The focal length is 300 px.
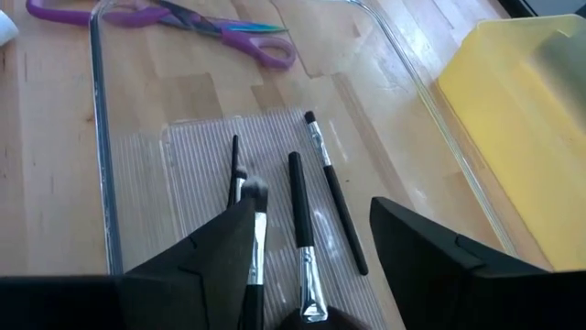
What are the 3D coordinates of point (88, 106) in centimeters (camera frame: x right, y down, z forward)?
(-14.9, -4.1, 21.7)

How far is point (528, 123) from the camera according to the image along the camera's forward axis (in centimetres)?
25.2

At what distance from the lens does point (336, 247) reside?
217 mm

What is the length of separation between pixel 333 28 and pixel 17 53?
0.899ft

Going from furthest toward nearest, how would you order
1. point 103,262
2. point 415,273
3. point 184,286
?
point 103,262 > point 415,273 > point 184,286

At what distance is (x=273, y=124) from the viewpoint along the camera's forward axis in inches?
9.82

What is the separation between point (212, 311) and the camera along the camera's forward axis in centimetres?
6.6

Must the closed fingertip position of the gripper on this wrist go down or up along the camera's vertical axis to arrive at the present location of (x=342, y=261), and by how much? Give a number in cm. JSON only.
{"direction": "down", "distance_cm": 5.2}

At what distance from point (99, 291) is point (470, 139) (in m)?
0.339

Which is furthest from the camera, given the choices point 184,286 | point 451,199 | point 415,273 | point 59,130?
point 451,199

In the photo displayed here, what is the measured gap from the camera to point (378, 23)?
345mm

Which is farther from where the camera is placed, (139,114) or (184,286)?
(139,114)

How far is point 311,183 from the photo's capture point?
0.233 metres

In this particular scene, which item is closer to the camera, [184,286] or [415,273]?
[184,286]

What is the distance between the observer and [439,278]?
2.84 inches

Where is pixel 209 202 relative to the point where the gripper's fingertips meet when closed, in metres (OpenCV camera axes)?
(-0.069, 0.009, 0.100)

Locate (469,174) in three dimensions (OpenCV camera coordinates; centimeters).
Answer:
(16.8, 1.1, 28.3)

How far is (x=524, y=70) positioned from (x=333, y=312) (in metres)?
0.387

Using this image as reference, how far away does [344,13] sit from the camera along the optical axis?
1.107 ft

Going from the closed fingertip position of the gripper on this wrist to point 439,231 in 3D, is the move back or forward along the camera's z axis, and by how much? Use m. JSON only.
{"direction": "back", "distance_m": 0.029}

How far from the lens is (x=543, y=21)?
31.5 cm

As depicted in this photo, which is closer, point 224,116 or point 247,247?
point 247,247

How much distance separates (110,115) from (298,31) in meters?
0.193

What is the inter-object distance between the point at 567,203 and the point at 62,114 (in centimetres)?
39.0

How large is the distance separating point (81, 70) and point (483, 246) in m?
0.275

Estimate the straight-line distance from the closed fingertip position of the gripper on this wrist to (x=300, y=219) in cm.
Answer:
10.4

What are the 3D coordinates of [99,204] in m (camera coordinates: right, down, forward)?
(-0.124, 0.027, 0.192)
